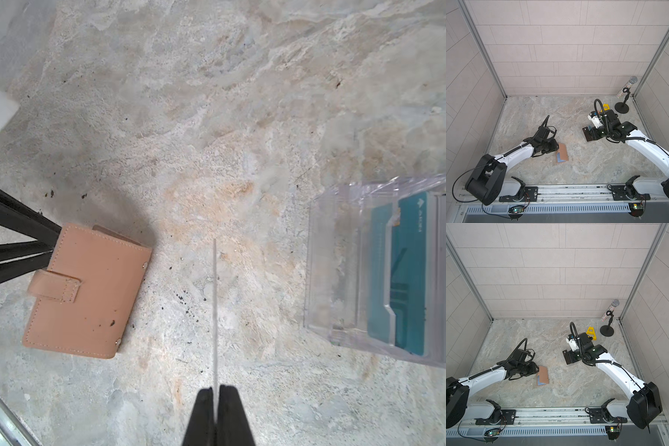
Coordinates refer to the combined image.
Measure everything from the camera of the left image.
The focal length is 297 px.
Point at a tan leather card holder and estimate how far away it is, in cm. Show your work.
Location: (87, 289)
Endpoints: (33, 275), (131, 311)
Apparent size = √((131 − 33)² + (311 − 275)²) = 104 px
Actual size ≈ 9.1 cm
Distance from the camera = focal length × actual size ÷ apparent size = 297 × 9.1 ÷ 104 = 26.0 cm
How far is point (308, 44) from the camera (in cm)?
28.1
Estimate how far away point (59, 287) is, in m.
0.242
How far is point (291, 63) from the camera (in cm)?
28.4
